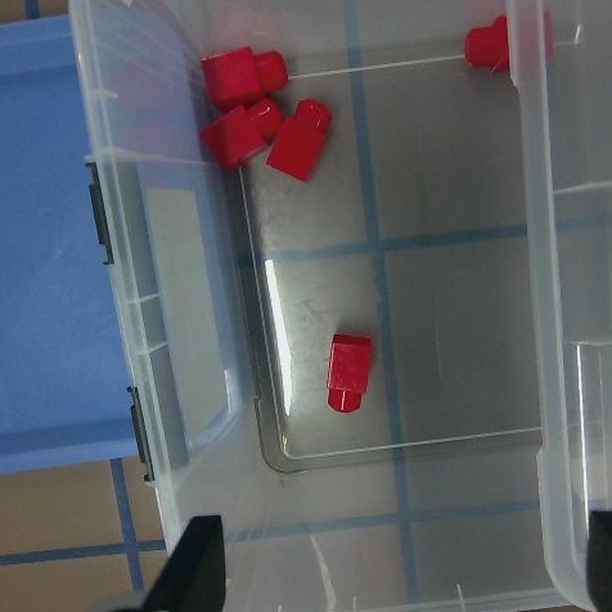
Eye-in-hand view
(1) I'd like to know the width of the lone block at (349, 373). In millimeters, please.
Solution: ~31 mm
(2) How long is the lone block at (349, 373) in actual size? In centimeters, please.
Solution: ~6.1 cm
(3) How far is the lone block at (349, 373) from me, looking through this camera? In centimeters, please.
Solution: ~45.5 cm
